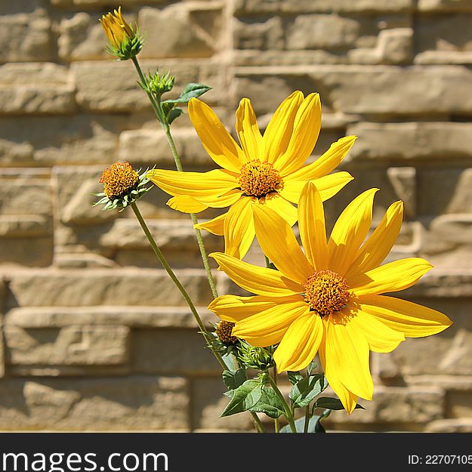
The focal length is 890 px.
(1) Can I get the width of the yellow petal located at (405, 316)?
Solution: That'd be about 1.1cm.
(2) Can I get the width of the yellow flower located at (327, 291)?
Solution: That'd be about 8.2cm.
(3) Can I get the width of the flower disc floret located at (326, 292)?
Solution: That'd be about 1.6cm.
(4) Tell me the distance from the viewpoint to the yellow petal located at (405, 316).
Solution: It's 30.2cm away.
